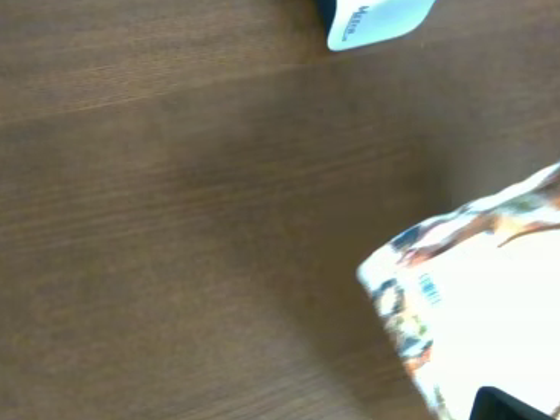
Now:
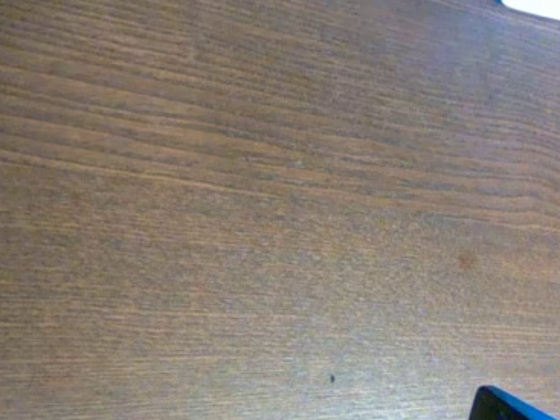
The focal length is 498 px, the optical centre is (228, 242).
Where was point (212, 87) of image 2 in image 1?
[180, 169]
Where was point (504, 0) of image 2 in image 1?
[330, 47]
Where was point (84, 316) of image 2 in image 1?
[154, 308]
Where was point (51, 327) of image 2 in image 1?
[139, 318]
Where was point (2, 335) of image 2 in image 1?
[117, 329]
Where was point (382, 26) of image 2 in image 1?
[264, 97]
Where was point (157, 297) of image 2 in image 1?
[189, 286]
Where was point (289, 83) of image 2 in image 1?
[221, 150]
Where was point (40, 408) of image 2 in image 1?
[147, 361]
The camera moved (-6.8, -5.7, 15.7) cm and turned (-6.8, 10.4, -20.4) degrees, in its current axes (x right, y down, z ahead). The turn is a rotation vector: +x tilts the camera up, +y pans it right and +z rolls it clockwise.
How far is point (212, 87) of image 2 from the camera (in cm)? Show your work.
Match in image 1: (180, 169)
Lens distortion: small
With the camera's turn undone = (180, 169) rotated by (6.8, -10.4, 20.4) degrees = (127, 76)
Shift in x = 127 - 212 = -85 px
Pixels from centre = 127 - 228 = -101 px
Depth = (focal length × move right - pixels from centre × move ahead) / shift = (498 × (-6.8) - (-101) × 15.7) / (-85) = (-3386.4 - (-1585.7)) / (-85) = -1800.7 / (-85) = 21.2 cm
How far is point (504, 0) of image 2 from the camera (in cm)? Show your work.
Match in image 1: (330, 47)
Lens distortion: small
With the camera's turn undone = (330, 47) rotated by (6.8, -10.4, 20.4) degrees = (315, 18)
Shift in x = 315 - 504 = -189 px
Pixels from centre = 315 - 228 = 87 px
Depth = (focal length × move right - pixels from centre × move ahead) / shift = (498 × (-6.8) - 87 × 15.7) / (-189) = (-3386.4 - 1365.9) / (-189) = -4752.3 / (-189) = 25.1 cm
